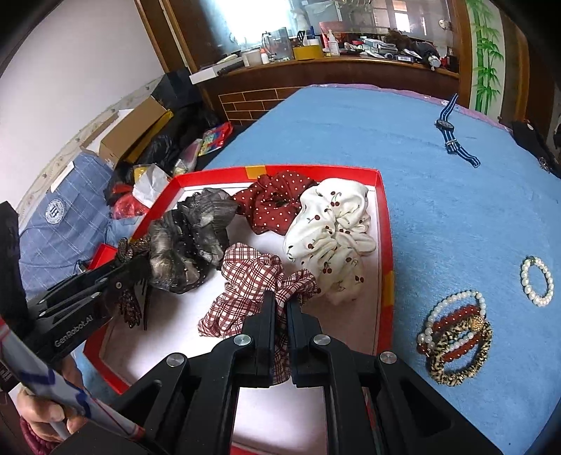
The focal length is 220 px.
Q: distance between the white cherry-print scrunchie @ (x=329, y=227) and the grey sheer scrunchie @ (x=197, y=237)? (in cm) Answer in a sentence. The straight-line distance between the white cherry-print scrunchie @ (x=329, y=227) and the grey sheer scrunchie @ (x=197, y=237) is 10.6 cm.
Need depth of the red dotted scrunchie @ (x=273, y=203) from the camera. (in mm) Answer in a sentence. The z-distance from the camera to the red dotted scrunchie @ (x=273, y=203) is 188 mm.
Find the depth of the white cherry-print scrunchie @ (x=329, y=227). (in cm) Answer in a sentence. The white cherry-print scrunchie @ (x=329, y=227) is at a depth of 14.3 cm.
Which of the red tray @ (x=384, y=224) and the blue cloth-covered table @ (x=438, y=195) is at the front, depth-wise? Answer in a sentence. The red tray @ (x=384, y=224) and the blue cloth-covered table @ (x=438, y=195) differ in depth, and the closer of them is the red tray.
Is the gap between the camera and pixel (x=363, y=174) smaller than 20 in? yep
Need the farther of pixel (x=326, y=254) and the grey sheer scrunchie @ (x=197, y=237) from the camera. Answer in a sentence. Comparing pixel (x=326, y=254) with the grey sheer scrunchie @ (x=197, y=237), the object at greater depth is the grey sheer scrunchie @ (x=197, y=237).
